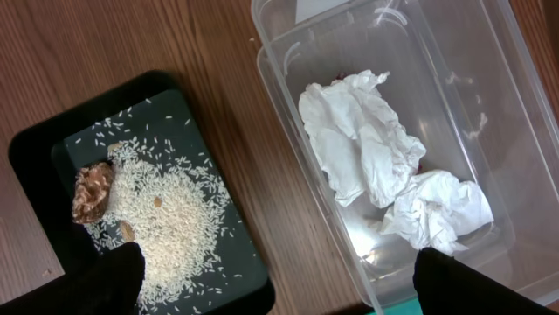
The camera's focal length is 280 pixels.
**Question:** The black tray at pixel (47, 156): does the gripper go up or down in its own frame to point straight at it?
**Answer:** down

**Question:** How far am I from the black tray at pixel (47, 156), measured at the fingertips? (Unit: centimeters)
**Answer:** 33.6 centimeters

